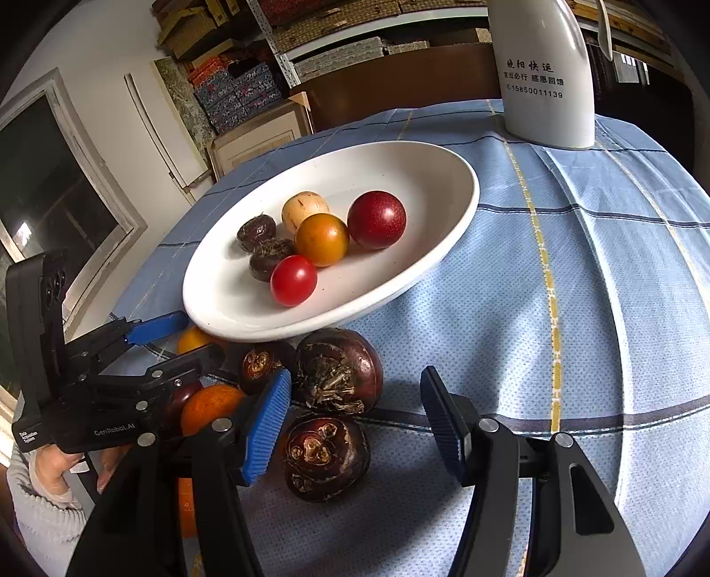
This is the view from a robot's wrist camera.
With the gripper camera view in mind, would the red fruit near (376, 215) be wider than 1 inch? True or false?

True.

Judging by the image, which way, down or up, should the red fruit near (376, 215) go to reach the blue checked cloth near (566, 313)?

down

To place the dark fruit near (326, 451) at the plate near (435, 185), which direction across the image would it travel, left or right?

right

